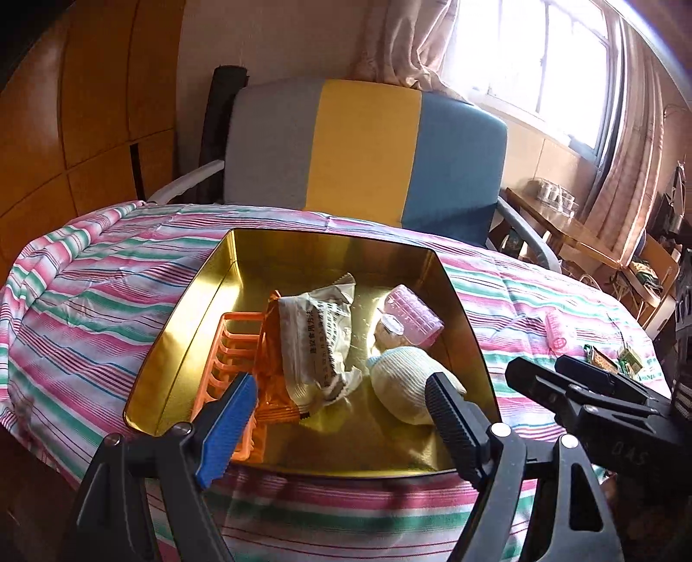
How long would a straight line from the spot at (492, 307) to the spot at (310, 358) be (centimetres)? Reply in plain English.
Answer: Straight-line distance, the spot at (492, 307) to the spot at (310, 358): 29.7 cm.
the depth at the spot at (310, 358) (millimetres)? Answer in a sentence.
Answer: The spot at (310, 358) appears at a camera distance of 182 mm.
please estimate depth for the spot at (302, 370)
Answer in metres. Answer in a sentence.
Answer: Measured from the camera, the spot at (302, 370) is 0.180 m away.
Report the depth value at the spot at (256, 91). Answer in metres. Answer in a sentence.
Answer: The distance from the camera to the spot at (256, 91) is 0.780 m.
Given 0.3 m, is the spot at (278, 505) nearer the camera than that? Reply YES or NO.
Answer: YES.
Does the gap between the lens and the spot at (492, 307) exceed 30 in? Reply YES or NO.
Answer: NO.
